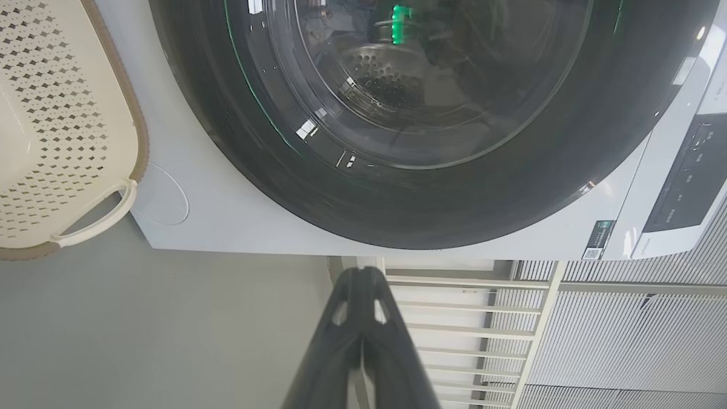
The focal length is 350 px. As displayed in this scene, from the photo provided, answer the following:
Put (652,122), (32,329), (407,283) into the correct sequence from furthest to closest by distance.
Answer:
(407,283) > (32,329) > (652,122)

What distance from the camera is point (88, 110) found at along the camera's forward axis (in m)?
0.390

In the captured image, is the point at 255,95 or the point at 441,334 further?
the point at 441,334

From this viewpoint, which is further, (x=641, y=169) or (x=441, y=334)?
(x=441, y=334)

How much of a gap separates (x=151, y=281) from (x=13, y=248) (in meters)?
0.324

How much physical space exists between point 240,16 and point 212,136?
12.4cm

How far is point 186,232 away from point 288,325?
71.5 centimetres

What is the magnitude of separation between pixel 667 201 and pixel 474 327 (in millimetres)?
1655

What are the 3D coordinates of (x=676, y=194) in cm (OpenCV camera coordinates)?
(33.7, -1.1, 35.8)

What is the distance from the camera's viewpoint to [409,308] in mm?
1810

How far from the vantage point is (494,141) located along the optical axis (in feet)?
1.225

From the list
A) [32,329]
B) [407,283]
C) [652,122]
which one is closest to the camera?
[652,122]

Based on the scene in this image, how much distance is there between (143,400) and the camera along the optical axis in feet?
1.797

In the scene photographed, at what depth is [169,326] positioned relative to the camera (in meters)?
0.615

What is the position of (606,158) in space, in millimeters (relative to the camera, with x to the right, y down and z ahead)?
(227, -43, 319)

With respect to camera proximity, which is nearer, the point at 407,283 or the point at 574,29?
the point at 574,29

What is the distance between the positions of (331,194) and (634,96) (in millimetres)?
304

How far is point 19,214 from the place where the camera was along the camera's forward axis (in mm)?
343

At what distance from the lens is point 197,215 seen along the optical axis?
49.5 centimetres

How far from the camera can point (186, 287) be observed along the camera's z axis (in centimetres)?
66.9

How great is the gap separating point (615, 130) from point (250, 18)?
1.165 feet

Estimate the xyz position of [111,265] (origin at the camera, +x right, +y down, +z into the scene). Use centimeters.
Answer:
(-36.9, 9.1, 50.8)

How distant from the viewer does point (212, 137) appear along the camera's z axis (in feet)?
1.234
